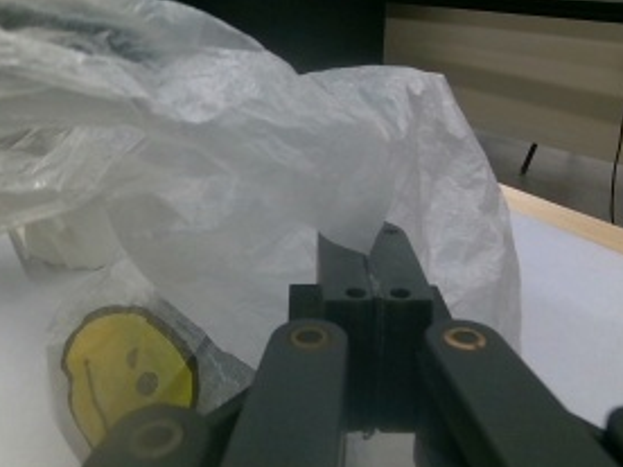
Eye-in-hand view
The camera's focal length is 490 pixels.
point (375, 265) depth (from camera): 9.4 cm
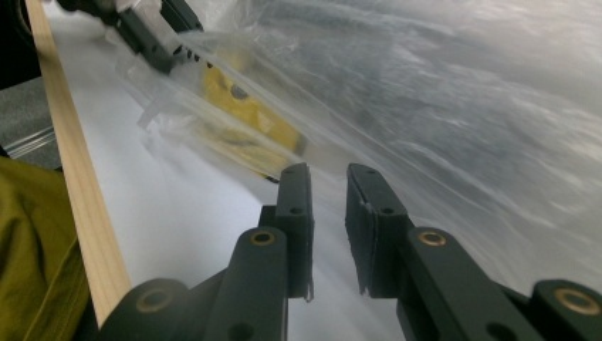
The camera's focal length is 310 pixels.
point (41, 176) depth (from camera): 29.0 cm
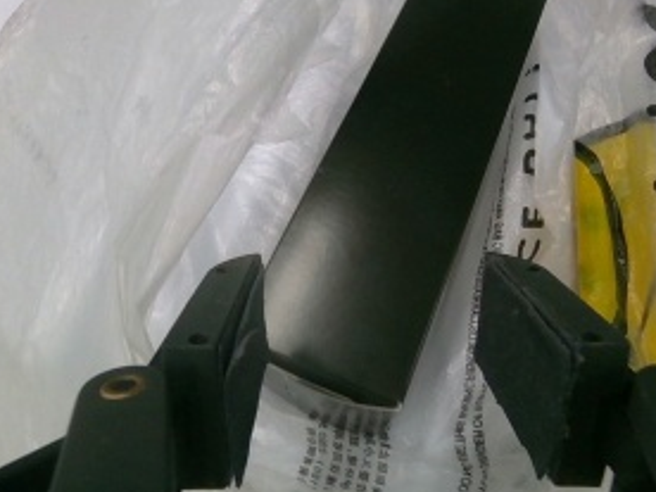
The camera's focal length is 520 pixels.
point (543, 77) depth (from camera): 22.6 cm
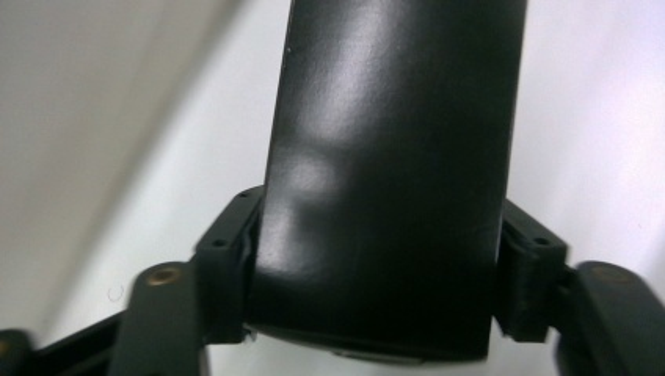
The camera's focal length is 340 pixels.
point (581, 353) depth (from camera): 6.1 cm
